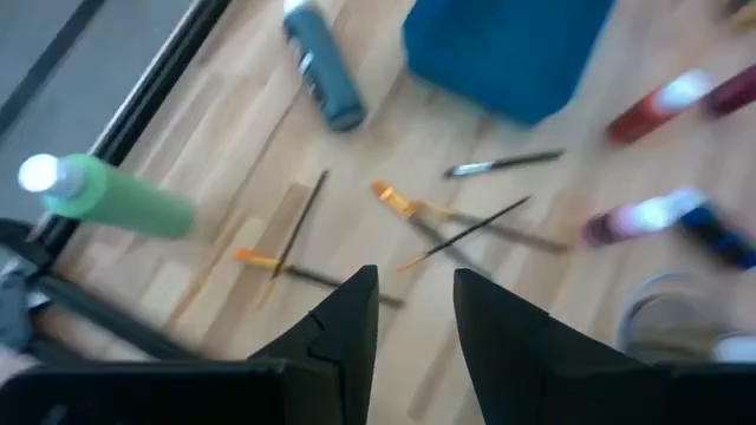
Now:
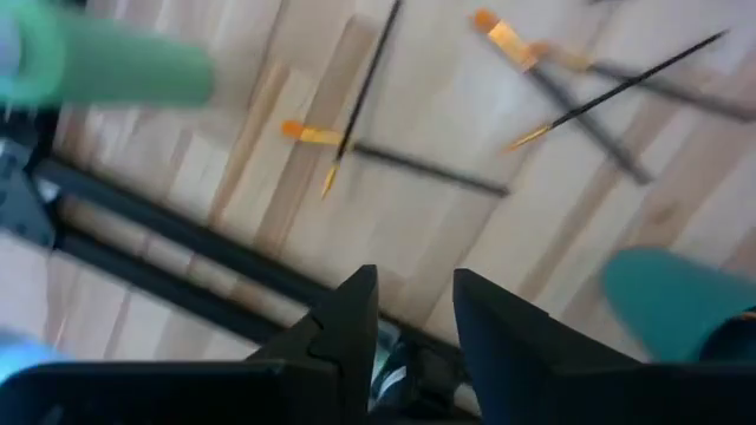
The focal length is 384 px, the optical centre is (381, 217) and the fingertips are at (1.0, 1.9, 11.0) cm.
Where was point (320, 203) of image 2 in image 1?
[257, 313]
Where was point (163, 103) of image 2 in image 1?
[154, 231]
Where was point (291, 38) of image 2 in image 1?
[249, 197]
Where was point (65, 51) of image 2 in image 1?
[105, 188]
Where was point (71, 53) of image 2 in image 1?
[108, 190]
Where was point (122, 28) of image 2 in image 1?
[139, 182]
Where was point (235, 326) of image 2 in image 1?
out of view
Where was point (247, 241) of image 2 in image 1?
[193, 347]
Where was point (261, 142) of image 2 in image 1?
[217, 267]
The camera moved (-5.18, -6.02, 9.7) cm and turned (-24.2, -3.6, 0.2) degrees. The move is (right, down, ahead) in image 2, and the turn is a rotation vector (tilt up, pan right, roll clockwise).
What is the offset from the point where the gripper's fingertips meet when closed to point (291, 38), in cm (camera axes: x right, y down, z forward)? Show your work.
In image 1: (249, 197)
Lens distortion: small
With the camera's turn undone = (249, 197) rotated by (24.2, 3.6, -0.2) degrees = (261, 23)
Shift in x = 261 - 291 = -30 px
Pixels from centre = 261 - 381 = -120 px
Depth = (focal length · move right - pixels from centre · move ahead) / shift = (384 · (-5.18) - (-120) · 9.7) / (-30) = (-1989.12 - (-1164)) / (-30) = -825.12 / (-30) = 27.5 cm
Right of the camera = (x - centre x) · depth / focal length = (291 - 381) · 27.5 / 384 = -6.4 cm
Down from the camera = (y - centre y) · depth / focal length = (38 - 217) · 27.5 / 384 = -12.8 cm
From the fingertips = (right, down, depth) - fingertips = (-6.4, -12.8, 27.5) - (1.0, 1.9, 11.0) = (-7.4, -14.7, 16.5) cm
Between the fingers? no
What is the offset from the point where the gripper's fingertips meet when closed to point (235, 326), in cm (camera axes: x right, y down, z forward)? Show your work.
In image 1: out of view, so can't triangulate
Estimated depth ≈ 31.7 cm
Right of the camera = (x - centre x) · depth / focal length = (235 - 381) · 31.7 / 384 = -12.1 cm
Down from the camera = (y - centre y) · depth / focal length = (326 - 217) · 31.7 / 384 = 9.0 cm
From the fingertips = (right, down, depth) - fingertips = (-12.1, 9.0, 31.7) - (1.0, 1.9, 11.0) = (-13.1, 7.1, 20.7) cm
Between the fingers? no
